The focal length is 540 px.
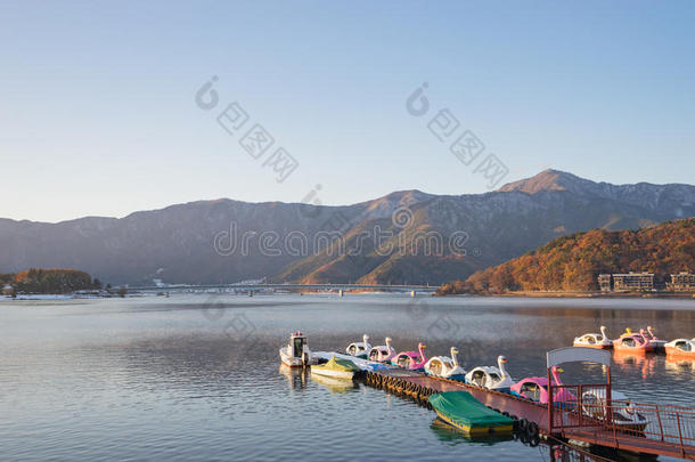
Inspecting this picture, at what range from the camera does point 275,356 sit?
253ft

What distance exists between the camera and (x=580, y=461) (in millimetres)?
29906

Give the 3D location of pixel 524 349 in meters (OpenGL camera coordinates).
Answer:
(25.44, -17.01, -78.06)

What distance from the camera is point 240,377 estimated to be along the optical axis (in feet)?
194

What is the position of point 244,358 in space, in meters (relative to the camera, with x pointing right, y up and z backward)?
(-14.20, -17.57, -74.88)

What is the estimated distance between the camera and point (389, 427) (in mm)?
37875

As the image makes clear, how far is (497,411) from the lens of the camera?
3716 centimetres

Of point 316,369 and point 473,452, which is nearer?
point 473,452

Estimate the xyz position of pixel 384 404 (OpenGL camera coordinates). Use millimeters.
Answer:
(3105, -14523, -45594)

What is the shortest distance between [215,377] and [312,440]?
27576 mm

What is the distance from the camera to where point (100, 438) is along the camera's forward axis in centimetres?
3519

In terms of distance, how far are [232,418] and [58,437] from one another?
37.6ft

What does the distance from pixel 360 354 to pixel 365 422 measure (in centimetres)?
3234

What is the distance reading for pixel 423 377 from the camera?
52.8 metres

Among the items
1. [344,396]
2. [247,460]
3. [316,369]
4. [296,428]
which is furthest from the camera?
[316,369]

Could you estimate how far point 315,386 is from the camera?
2151 inches

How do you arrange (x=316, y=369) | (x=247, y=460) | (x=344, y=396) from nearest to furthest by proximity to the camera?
(x=247, y=460) < (x=344, y=396) < (x=316, y=369)

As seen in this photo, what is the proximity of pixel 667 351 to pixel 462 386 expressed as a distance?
39903mm

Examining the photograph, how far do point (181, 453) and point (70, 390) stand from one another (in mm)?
25500

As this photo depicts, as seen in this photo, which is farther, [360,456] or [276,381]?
[276,381]

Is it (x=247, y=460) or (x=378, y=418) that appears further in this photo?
(x=378, y=418)

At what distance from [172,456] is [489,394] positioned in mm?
24095

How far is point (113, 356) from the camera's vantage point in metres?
76.7
